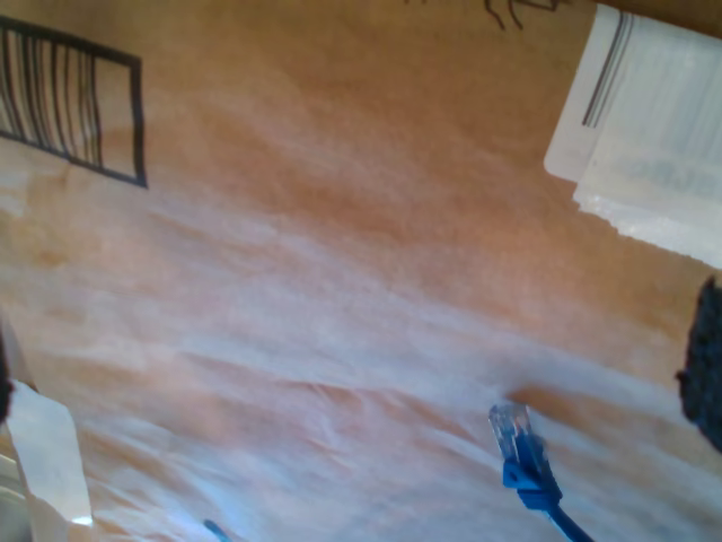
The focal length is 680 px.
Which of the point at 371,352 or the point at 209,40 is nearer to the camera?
the point at 209,40

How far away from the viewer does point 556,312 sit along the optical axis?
18.5cm

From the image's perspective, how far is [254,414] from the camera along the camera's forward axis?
27.6 centimetres

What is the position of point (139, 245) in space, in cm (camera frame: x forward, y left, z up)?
(22.5, 7.2, 1.0)

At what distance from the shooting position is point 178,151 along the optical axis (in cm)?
19.2

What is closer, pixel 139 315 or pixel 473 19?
pixel 473 19

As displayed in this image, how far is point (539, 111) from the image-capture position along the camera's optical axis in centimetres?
15.4

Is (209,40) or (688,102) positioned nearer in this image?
(688,102)

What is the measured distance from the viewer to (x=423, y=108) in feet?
0.531

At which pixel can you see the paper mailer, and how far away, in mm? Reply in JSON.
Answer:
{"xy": [339, 294], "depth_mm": 210}

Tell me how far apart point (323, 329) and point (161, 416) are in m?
0.116

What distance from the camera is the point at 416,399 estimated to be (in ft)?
0.766

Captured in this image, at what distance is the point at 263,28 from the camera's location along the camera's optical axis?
0.163 metres

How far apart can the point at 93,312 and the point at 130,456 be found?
9.9cm

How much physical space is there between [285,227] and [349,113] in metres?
0.044

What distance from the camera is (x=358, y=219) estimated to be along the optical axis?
0.188 metres

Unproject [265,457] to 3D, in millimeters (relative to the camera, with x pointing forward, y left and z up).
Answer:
(296, 40, -78)

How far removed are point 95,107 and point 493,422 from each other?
0.155 metres
